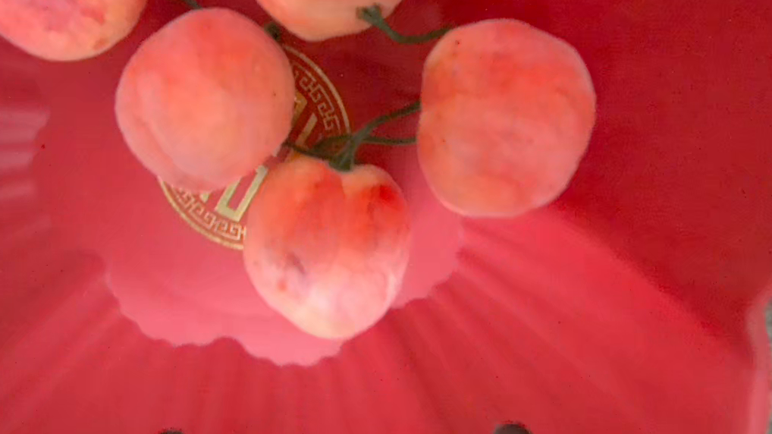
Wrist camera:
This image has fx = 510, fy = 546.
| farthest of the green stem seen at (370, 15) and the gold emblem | gold emblem |
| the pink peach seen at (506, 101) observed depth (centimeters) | 10 |
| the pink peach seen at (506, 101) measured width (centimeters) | 4 |
